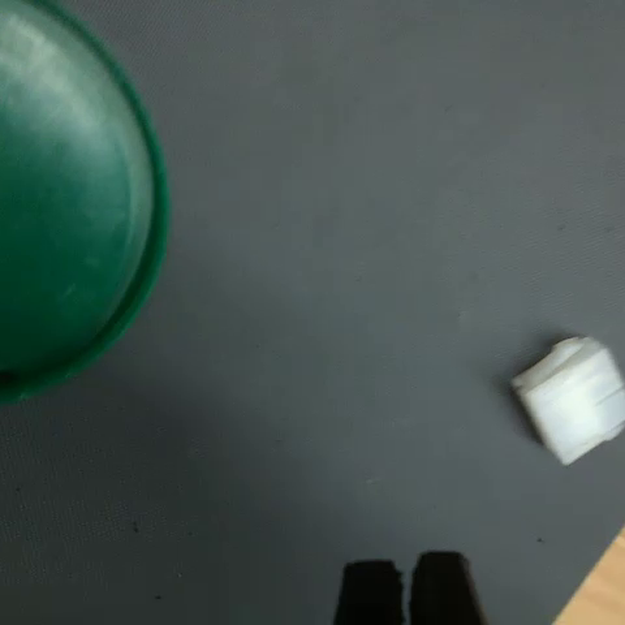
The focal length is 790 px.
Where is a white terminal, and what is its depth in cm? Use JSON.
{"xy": [576, 397], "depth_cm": 20.7}
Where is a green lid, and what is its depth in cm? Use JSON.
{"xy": [39, 207], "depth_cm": 16.7}
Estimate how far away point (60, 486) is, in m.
0.19
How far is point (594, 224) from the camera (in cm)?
20.9
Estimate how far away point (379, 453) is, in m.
0.21
